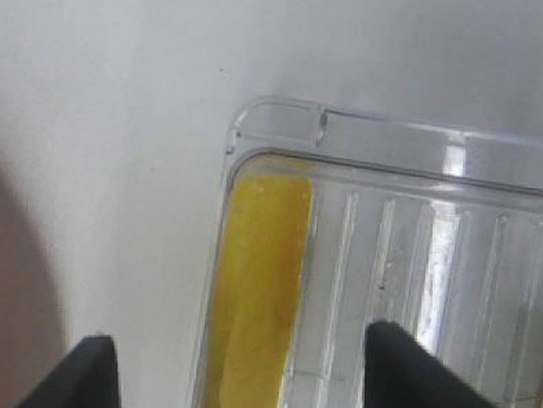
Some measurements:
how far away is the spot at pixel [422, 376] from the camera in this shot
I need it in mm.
Close to 98 millimetres.
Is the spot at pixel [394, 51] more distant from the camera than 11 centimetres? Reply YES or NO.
YES.
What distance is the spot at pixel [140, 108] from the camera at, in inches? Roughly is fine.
About 8 inches from the camera.
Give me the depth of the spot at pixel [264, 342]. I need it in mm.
It's roughly 191 millimetres from the lens.
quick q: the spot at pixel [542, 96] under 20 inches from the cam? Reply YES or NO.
YES.
